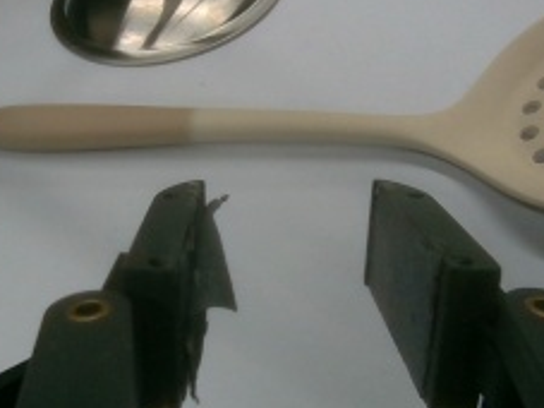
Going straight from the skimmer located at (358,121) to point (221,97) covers 7.4 centimetres.
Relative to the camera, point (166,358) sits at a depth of 7.6 centimetres.
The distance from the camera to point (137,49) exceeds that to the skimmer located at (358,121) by 6.3 centimetres.
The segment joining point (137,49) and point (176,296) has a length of 23.9 centimetres.
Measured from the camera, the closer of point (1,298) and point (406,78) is point (1,298).
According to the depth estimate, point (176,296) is 7.4 centimetres from the camera.
